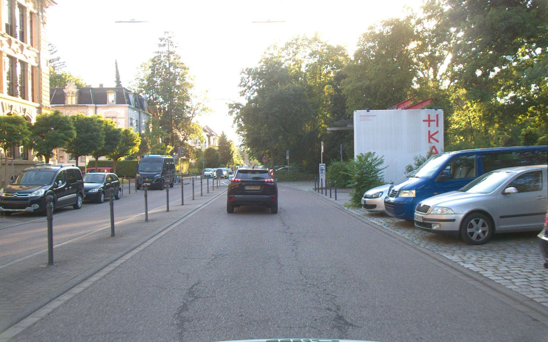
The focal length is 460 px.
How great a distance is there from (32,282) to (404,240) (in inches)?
283

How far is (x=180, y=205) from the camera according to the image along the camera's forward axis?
19.1m

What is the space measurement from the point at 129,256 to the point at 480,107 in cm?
2704

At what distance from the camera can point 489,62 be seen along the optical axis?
23622mm

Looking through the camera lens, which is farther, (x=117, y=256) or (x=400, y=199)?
(x=400, y=199)

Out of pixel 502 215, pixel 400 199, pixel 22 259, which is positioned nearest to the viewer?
pixel 22 259

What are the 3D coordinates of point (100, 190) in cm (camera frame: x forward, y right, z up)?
(2295, -888, -107)

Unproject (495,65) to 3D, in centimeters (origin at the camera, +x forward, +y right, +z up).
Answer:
(2348, 1108, 499)

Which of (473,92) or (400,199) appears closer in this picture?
(400,199)

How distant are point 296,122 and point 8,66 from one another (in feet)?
96.1

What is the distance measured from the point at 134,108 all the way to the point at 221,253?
6716cm

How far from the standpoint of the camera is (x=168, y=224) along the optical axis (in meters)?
12.2

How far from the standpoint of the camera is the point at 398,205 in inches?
471

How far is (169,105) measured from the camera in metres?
76.9

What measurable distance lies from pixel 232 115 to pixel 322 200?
1194 inches

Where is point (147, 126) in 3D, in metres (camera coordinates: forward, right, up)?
(78.58, -22.42, 6.81)

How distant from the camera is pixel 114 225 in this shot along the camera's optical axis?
12.5 meters

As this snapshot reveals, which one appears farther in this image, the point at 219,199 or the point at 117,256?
the point at 219,199

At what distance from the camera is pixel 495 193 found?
368 inches

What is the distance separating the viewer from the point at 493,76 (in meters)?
26.0

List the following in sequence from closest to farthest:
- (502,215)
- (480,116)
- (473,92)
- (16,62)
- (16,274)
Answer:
(16,274) < (502,215) < (473,92) < (480,116) < (16,62)

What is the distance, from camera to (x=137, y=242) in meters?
9.29

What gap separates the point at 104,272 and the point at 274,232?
5032 millimetres
